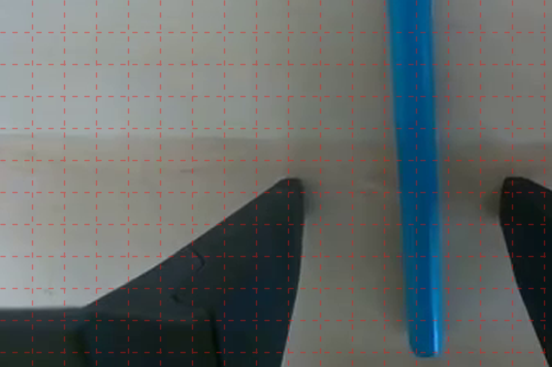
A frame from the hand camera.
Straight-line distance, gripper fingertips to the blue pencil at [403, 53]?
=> 1.3 inches.
